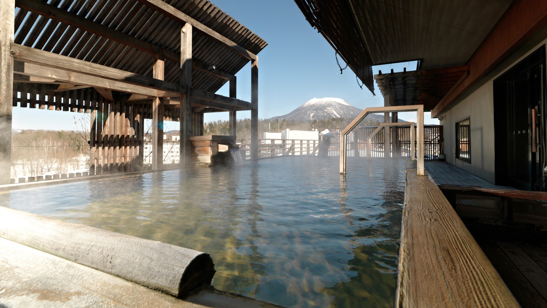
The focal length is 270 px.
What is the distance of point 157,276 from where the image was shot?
1.04 metres

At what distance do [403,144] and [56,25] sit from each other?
57.2 feet

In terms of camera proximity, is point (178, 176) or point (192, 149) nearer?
point (178, 176)

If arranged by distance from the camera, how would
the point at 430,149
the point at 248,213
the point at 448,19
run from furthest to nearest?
the point at 430,149 > the point at 448,19 > the point at 248,213

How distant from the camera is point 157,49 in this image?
27.6 feet

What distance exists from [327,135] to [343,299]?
19.6 metres

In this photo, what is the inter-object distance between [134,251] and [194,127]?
37.7ft

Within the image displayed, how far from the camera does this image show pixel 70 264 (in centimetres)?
127

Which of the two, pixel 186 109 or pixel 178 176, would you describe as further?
pixel 186 109

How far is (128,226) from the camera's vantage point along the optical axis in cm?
255

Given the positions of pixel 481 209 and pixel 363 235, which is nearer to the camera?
pixel 363 235

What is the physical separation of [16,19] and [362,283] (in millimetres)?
8624

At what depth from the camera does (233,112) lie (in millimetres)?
11234

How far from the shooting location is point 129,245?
121 centimetres

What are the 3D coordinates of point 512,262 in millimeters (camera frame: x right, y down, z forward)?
(1887, 858, 2117)

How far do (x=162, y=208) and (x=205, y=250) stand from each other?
4.95 feet

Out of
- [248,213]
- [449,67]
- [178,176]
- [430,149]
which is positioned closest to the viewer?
[248,213]

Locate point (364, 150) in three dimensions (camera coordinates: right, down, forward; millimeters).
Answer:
(6340, -210, 18672)

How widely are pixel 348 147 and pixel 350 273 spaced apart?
17.9m

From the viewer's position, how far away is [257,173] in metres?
7.11

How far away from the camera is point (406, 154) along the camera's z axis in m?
17.7

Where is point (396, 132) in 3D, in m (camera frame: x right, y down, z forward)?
(7.71, -1.32, 16.77)

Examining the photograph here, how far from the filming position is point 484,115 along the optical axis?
6.68 m
